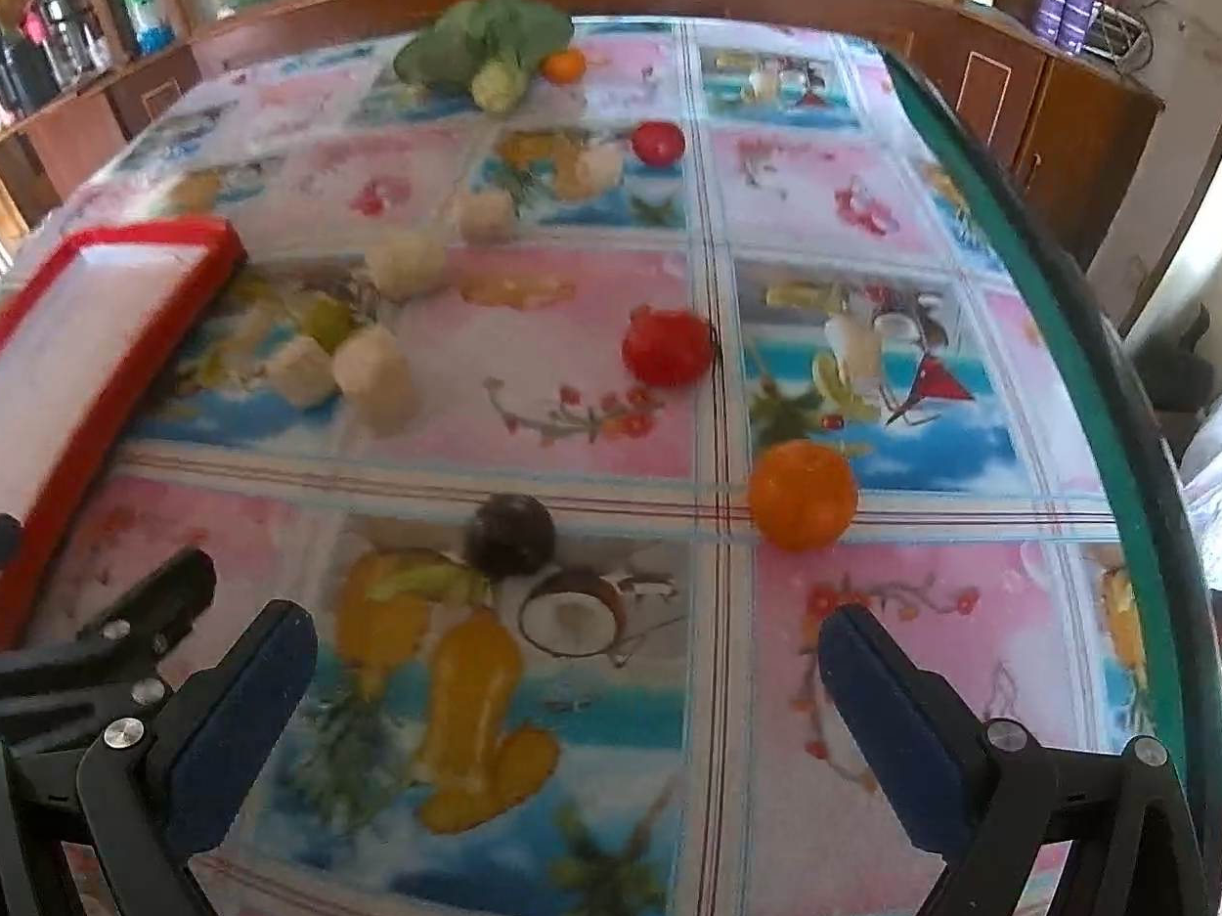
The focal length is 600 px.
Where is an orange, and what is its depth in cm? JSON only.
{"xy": [804, 495], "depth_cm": 17.1}
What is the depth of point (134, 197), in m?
0.397
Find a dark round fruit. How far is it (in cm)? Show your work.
Position in the image: (510, 535)
Edges: (464, 536), (554, 536)
Size in pixels = 554 - 464 = 90 px
Physical size ≈ 2.8 cm
Distance from the camera = focal length · physical size / size in pixels = 600 · 2.8 / 90 = 18.7 cm
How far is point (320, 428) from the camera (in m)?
0.231
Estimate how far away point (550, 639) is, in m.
0.177
